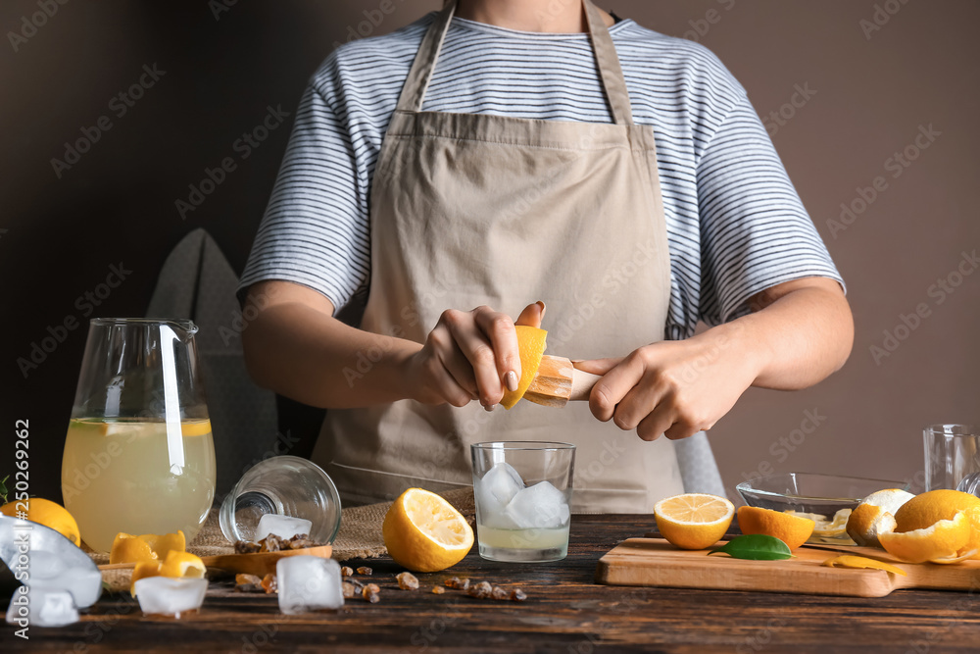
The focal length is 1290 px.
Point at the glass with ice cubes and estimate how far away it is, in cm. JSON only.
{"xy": [523, 499], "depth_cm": 100.0}
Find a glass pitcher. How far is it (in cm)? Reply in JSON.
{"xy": [138, 433], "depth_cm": 100.6}
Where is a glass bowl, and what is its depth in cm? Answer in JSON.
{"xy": [815, 498], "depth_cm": 108.0}
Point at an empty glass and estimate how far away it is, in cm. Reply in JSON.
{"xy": [282, 498], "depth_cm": 102.9}
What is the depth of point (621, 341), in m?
1.402
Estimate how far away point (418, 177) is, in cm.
142.9
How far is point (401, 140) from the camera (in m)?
1.445
